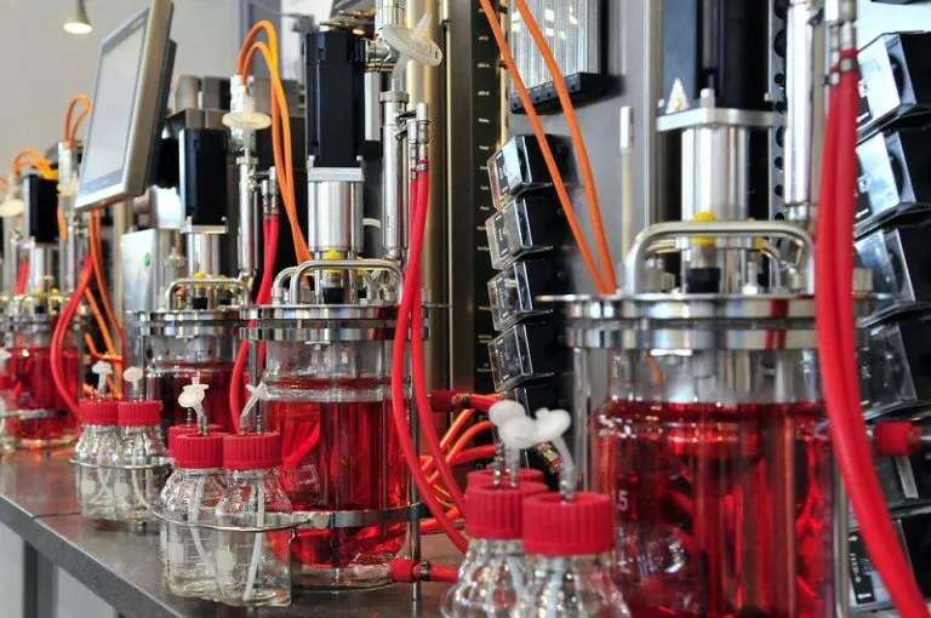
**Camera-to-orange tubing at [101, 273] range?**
2.72m

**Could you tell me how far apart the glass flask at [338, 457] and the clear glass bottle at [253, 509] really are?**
0.11m

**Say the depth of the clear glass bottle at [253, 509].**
1.49m

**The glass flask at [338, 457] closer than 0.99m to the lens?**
No

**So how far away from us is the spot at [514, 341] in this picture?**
1.69m

